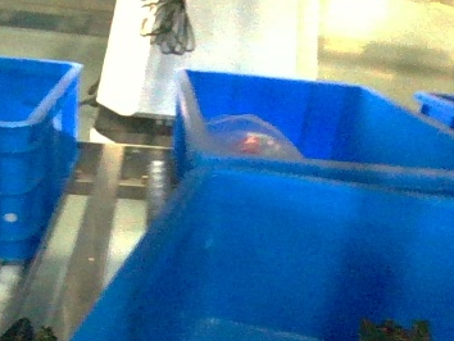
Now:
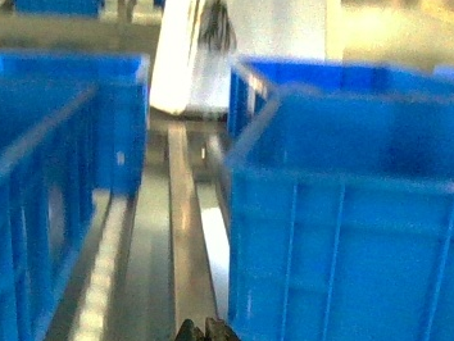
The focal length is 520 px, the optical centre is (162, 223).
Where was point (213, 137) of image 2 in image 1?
[158, 160]
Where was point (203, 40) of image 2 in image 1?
[156, 37]
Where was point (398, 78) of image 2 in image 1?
[371, 106]
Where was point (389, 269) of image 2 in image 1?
out of view
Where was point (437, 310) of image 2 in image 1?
out of view
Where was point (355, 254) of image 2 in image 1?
out of view
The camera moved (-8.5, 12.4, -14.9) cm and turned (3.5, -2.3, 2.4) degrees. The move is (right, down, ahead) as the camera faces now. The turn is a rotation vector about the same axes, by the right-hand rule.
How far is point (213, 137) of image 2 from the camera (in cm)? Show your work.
Match in image 1: (158, 160)
Lens distortion: small
Corrected for the turn = (158, 160) rotated by (-3.5, 2.3, -2.4) degrees = (177, 192)
Shift in y = 192 - 137 = 55 px
Pixels from centre = 192 - 223 = -31 px
Depth = (focal length * move down - pixels from centre * move ahead) / shift = (520 * 12.4 - (-31) * (-14.9)) / 55 = (6448 - 461.9) / 55 = 5986.1 / 55 = 108.8 cm
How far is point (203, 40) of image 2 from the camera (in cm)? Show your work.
Match in image 1: (156, 37)
Lens distortion: small
Corrected for the turn = (156, 37) rotated by (-3.5, 2.3, -2.4) degrees = (170, 72)
Shift in x = 170 - 203 = -33 px
Pixels from centre = 170 - 162 = 8 px
Depth = (focal length * move right - pixels from centre * move ahead) / shift = (520 * (-8.5) - 8 * (-14.9)) / (-33) = (-4420 - (-119.2)) / (-33) = -4300.8 / (-33) = 130.3 cm
